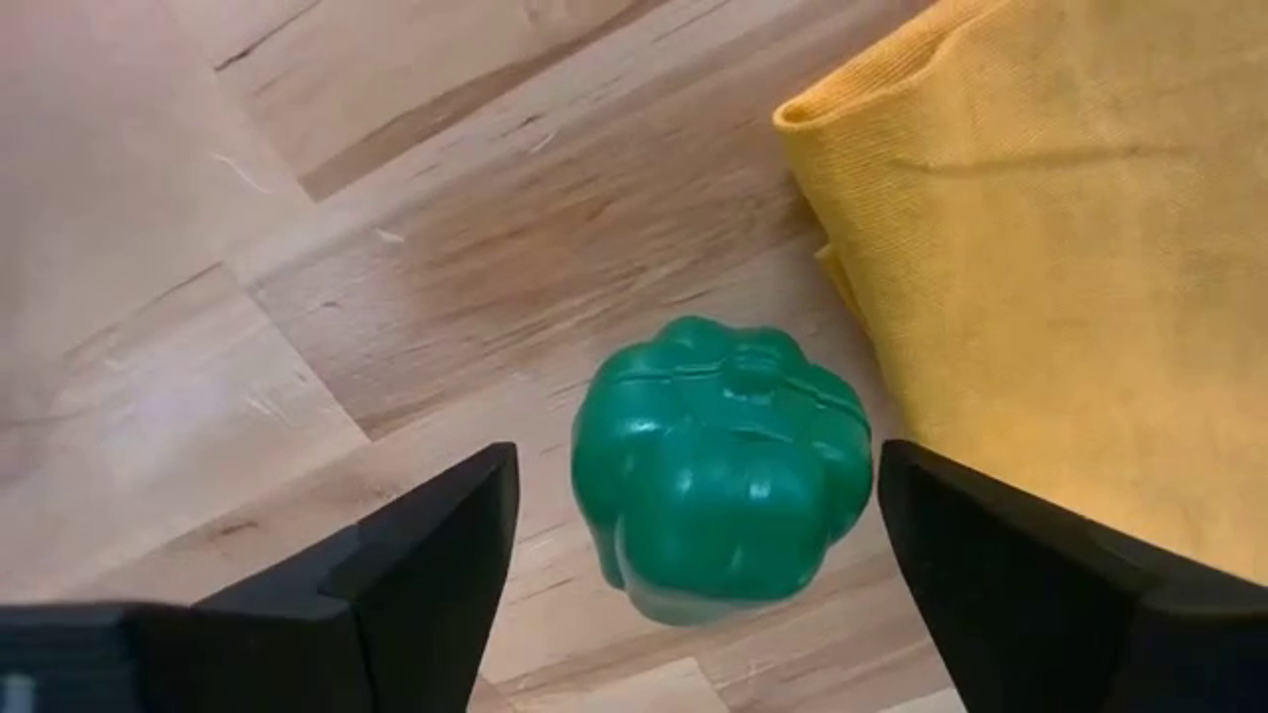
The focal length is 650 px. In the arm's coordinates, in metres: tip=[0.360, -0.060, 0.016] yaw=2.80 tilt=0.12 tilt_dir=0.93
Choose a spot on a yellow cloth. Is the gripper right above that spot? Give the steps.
Yellow cloth: at (1072, 236)
Going straight down, the gripper lands at: (708, 468)
Gap right in the image ≈ 0.056 m
Gap up in the image ≈ 0.038 m
Image right, in the arm's axes = (cos(yaw), sin(yaw)) = (cos(2.80), sin(2.80)) = (-0.942, 0.335)
Image up, in the arm's axes = (-sin(yaw), cos(yaw)) = (-0.335, -0.942)
Move = gap right · image right + gap up · image up = 0.056 · (-0.942, 0.335) + 0.038 · (-0.335, -0.942) = (-0.065, -0.017) m
Goal = tip + move = (0.360, -0.060) + (-0.065, -0.017) = (0.295, -0.077) m
Distance to move = √((-0.065)² + (-0.017)²) = 0.067 m
Lined up (within 0.02 m)? 0.067 ≥ 0.02, so no
